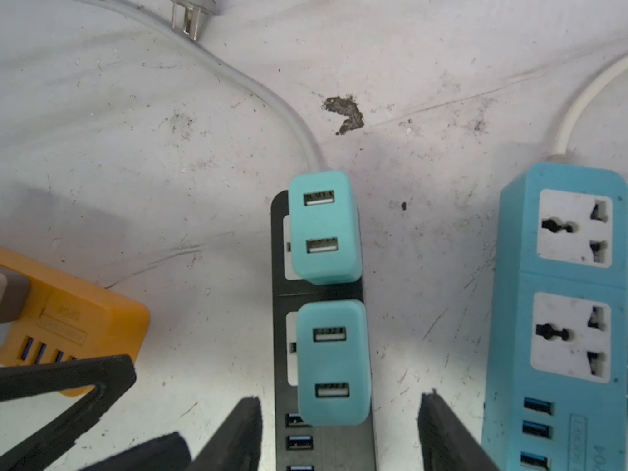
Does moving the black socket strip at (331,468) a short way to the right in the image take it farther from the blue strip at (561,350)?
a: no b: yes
a
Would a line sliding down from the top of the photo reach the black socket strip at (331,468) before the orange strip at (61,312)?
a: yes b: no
b
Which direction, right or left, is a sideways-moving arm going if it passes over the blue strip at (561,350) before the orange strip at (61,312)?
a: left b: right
a
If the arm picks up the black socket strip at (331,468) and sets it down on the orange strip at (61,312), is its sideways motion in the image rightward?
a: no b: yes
a
